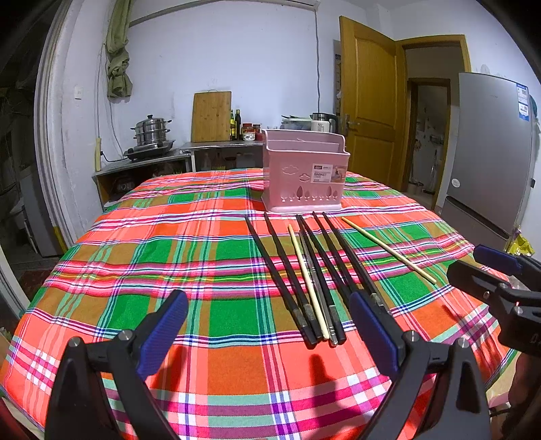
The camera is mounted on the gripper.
Operator: Estimate how far from the lens point x=144, y=183 is.
Robot: roughly 57.4cm
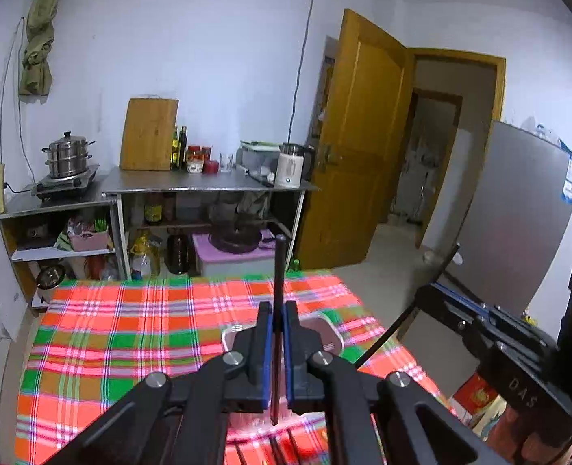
Operator: Estimate how far from the lens point x=296, y=394 is.
Robot: roughly 6.5cm
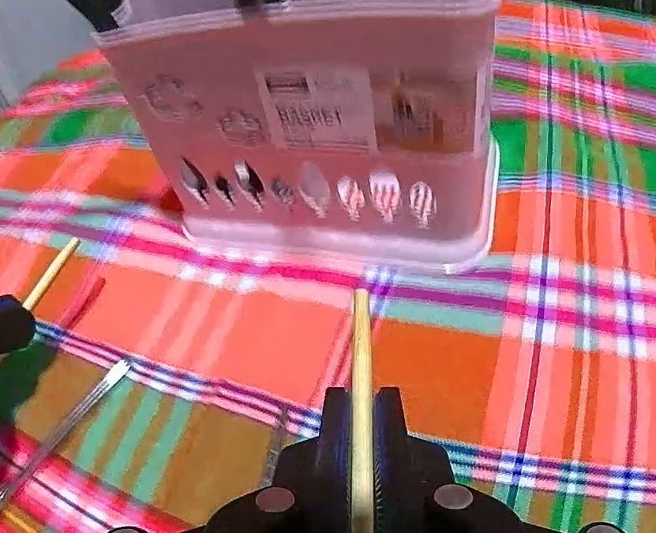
Operator: Estimate how far from the lens point x=616, y=186 is.
Robot: roughly 20.2cm
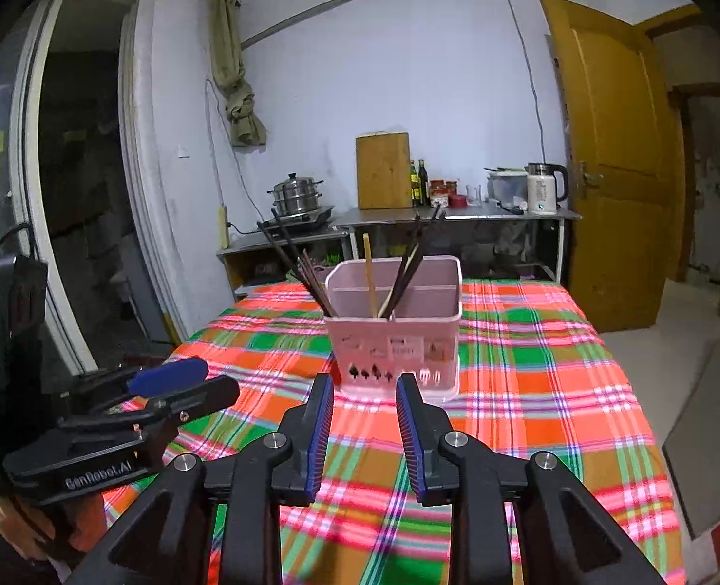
Operator: Estimate how far from the lens point x=234, y=183 is.
Robot: roughly 157.5cm
